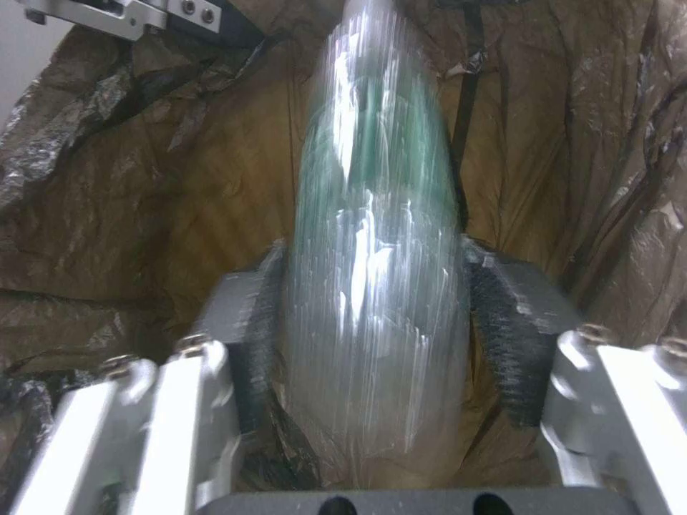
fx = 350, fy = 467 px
the spot at pixel (94, 44) depth from viewpoint ... 18.3 centimetres
distance camera to the spot at pixel (134, 71) ... 19.3 centimetres
the spot at pixel (87, 91) distance from viewpoint ... 18.5 centimetres
the spot at pixel (260, 55) range from camera ... 21.7 centimetres
the spot at pixel (50, 106) z distance from camera ... 17.5 centimetres
the spot at pixel (220, 58) camera distance ... 21.0 centimetres
camera-to-spot at pixel (154, 47) distance ... 19.2 centimetres
